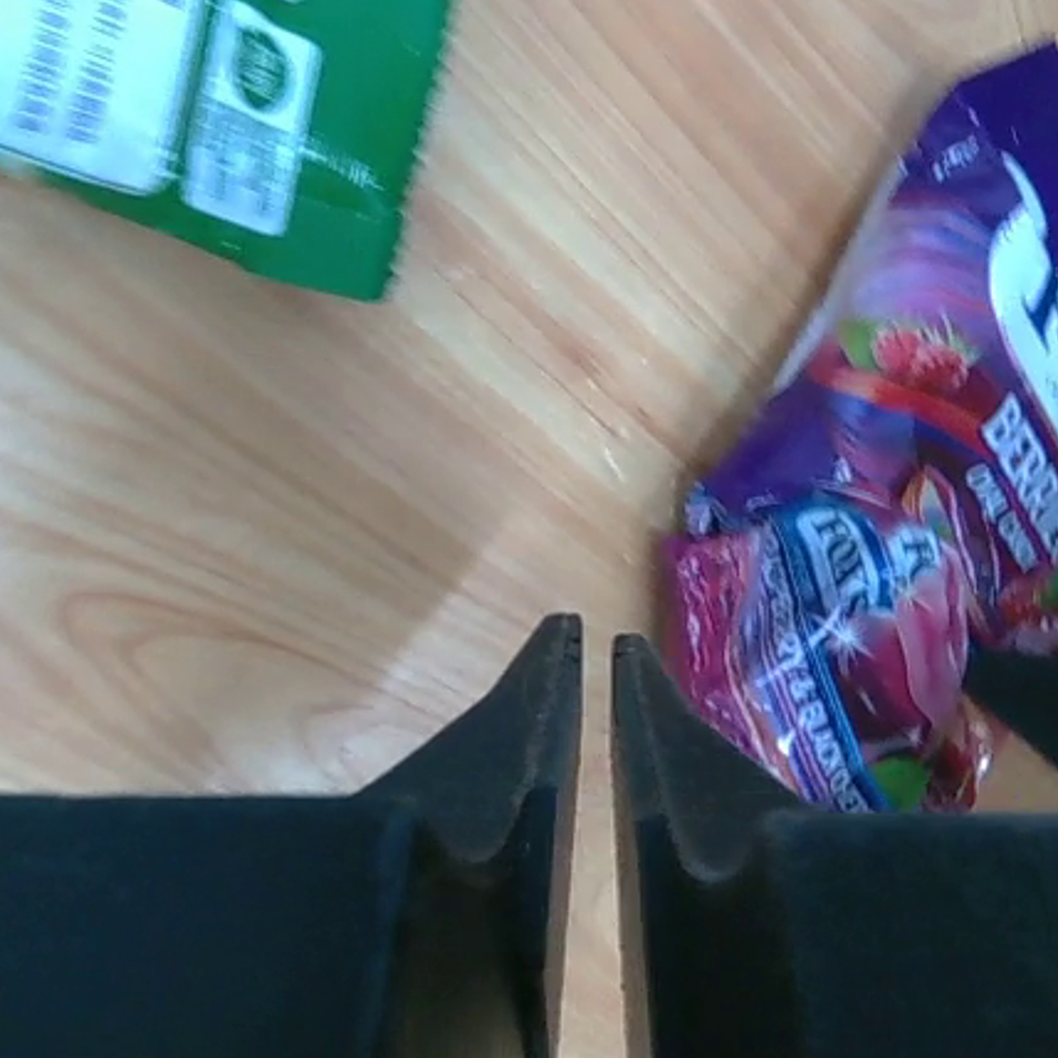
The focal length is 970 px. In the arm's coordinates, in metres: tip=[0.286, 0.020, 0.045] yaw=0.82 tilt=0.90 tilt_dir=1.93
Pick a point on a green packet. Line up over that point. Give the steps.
Green packet: pixel (221, 82)
Going straight down, the gripper lands at: (495, 604)
Offset right in the image ≈ -0.051 m
Offset up in the image ≈ 0.080 m
Image right, in the arm's axes = (cos(yaw), sin(yaw)) = (cos(0.82), sin(0.82)) = (0.682, 0.731)
Image up, in the arm's axes = (-sin(yaw), cos(yaw)) = (-0.731, 0.682)
Move = offset right × image right + offset up × image up = -0.051 × (0.682, 0.731) + 0.080 × (-0.731, 0.682) = (-0.093, 0.017) m
Target = tip + move = (0.286, 0.020) + (-0.093, 0.017) = (0.193, 0.037) m
Distance to move = √((-0.093)² + 0.017²) = 0.095 m
Lined up before the move (within 0.02 m)? 0.095 ≥ 0.02, so no
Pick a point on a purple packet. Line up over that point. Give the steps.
Purple packet: pixel (1002, 369)
Going straight down, the gripper lands at: (495, 604)
Offset right in the image ≈ 0.096 m
Offset up in the image ≈ 0.047 m
Image right, in the arm's axes = (cos(yaw), sin(yaw)) = (cos(0.82), sin(0.82)) = (0.682, 0.731)
Image up, in the arm's axes = (-sin(yaw), cos(yaw)) = (-0.731, 0.682)
Move = offset right × image right + offset up × image up = 0.096 × (0.682, 0.731) + 0.047 × (-0.731, 0.682) = (0.031, 0.102) m
Target = tip + move = (0.286, 0.020) + (0.031, 0.102) = (0.317, 0.122) m
Distance to move = √(0.031² + 0.102²) = 0.107 m
Lined up before the move (within 0.02 m)? 0.107 ≥ 0.02, so no
